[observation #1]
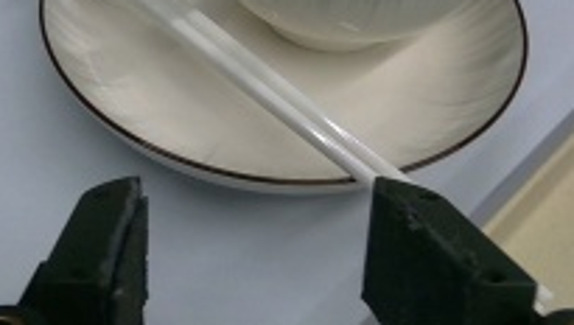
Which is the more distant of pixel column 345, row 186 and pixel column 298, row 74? pixel column 298, row 74
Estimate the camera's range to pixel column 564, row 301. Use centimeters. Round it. 20 cm
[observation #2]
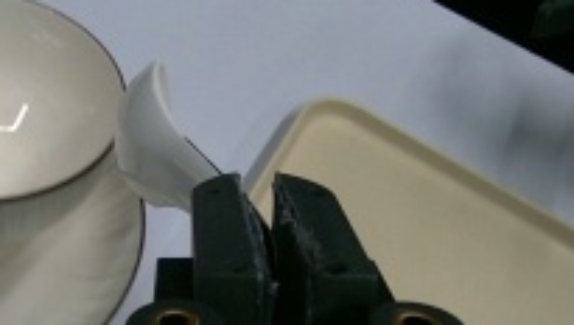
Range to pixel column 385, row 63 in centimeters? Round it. 47 cm
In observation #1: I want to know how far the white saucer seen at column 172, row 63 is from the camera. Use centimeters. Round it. 24 cm
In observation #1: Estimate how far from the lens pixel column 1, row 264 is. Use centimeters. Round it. 19 cm
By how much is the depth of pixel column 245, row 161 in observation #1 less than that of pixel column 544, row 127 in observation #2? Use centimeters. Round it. 28 cm
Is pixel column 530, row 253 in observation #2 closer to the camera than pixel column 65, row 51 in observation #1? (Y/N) N
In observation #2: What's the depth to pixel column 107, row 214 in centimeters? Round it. 27 cm
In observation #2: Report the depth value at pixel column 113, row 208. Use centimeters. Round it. 27 cm
